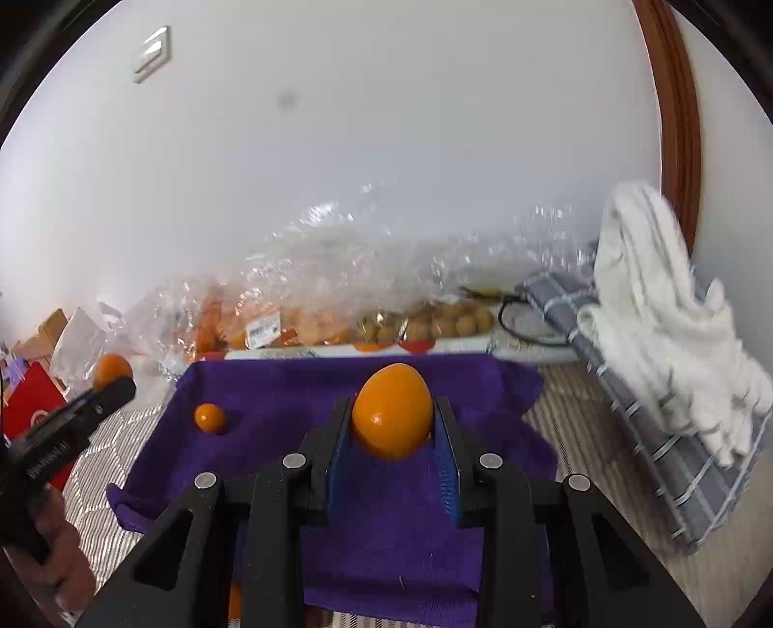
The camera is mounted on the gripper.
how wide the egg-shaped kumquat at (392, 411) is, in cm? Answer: 3.3 cm
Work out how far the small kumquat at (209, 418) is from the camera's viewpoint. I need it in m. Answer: 0.245 m
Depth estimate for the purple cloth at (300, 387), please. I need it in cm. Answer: 28.7 cm
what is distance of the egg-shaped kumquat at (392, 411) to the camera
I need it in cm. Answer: 10.0 cm
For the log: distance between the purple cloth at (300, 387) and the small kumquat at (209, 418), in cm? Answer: 10.2 cm
